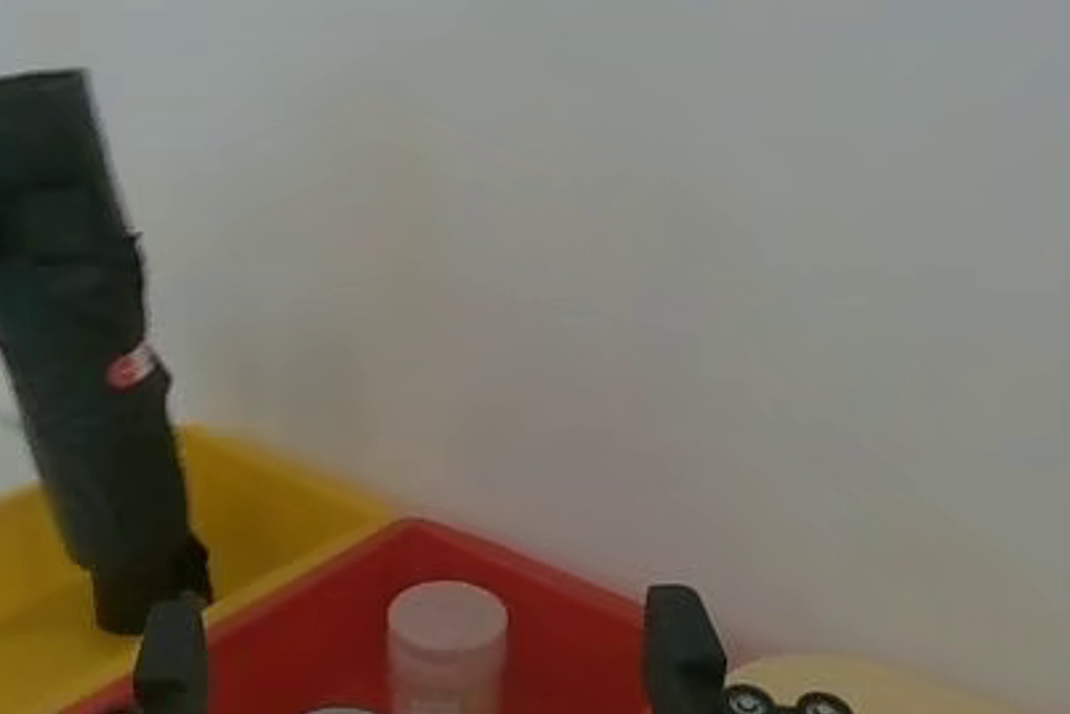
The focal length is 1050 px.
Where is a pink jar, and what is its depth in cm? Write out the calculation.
Location: (445, 622)
Opposite edges: (392, 687), (501, 687)
Size in pixels = 501 - 392 = 109 px
Physical size: about 4.6 cm
Depth = focal length * physical size / size in pixels = 1050 * 4.6 / 109 = 44.3 cm
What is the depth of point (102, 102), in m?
0.63
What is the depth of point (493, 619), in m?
0.44
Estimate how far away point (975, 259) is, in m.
0.37
